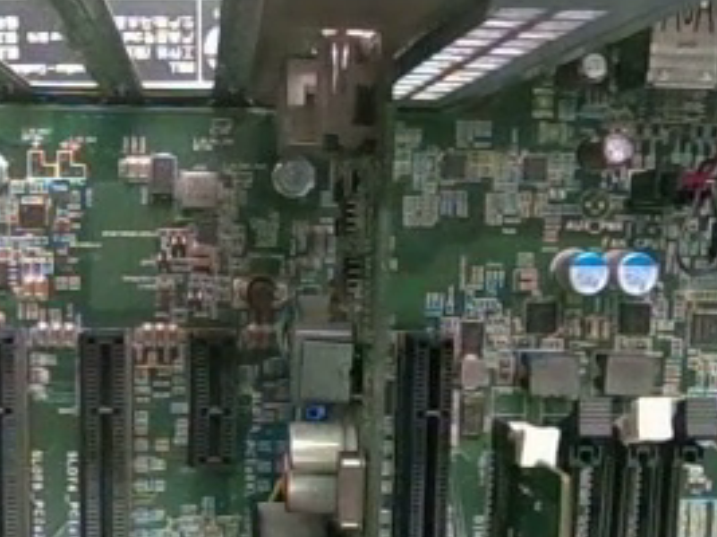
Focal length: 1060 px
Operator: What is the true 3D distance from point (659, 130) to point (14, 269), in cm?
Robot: 12.7
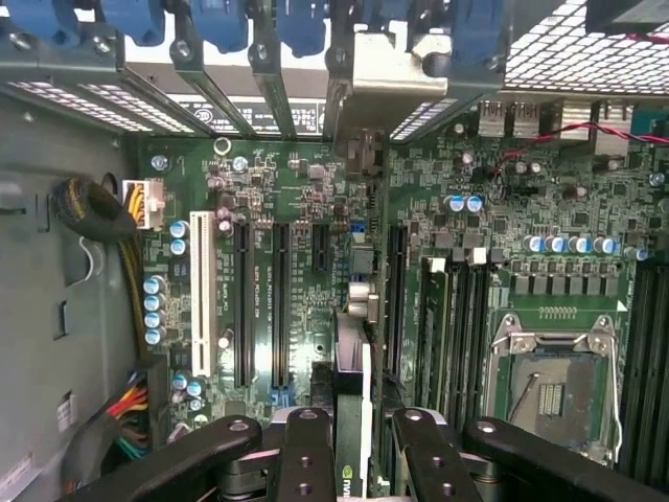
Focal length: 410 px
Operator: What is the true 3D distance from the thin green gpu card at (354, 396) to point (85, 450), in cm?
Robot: 12.0
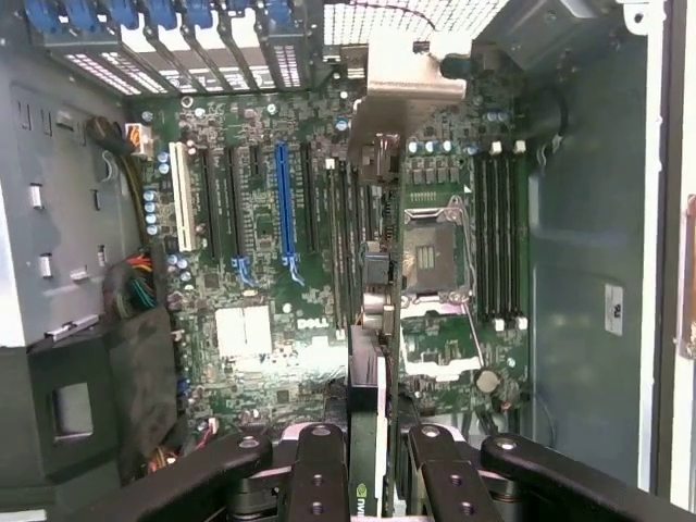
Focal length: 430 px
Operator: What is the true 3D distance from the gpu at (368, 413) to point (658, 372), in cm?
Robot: 19.2
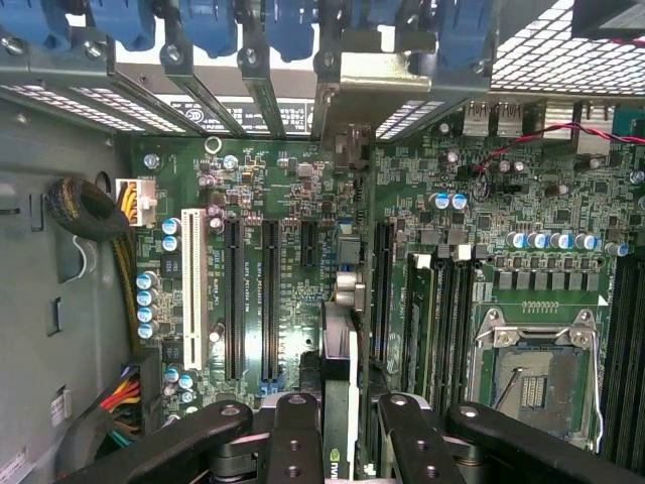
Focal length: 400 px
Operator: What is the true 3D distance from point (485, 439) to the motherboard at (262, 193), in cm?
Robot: 16.0
